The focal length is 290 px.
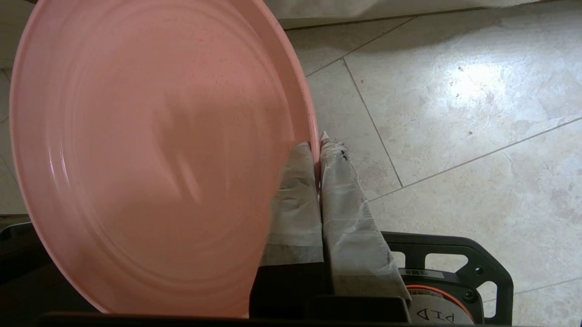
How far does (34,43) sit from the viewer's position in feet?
0.512

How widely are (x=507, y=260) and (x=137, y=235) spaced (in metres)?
0.775

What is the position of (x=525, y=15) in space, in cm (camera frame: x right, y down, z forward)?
(44.9, -29.0, 56.1)

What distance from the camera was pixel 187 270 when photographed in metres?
0.185

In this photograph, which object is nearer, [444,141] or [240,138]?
[240,138]

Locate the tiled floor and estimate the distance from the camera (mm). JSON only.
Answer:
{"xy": [454, 113], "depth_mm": 625}

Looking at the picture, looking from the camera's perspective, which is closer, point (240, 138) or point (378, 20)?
point (240, 138)

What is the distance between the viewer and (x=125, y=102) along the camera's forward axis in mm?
179

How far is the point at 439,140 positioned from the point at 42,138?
0.666m

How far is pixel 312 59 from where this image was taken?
0.670 m

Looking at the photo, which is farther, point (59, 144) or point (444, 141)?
point (444, 141)

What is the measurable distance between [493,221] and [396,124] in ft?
1.002

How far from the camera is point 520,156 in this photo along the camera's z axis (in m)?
0.612

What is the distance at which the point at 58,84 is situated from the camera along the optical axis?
0.172 m

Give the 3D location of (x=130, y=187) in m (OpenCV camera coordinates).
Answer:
(-0.105, 0.014, 0.189)

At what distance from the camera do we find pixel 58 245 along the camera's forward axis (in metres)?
0.177

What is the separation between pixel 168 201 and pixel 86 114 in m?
0.074

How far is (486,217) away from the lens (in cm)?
65.1
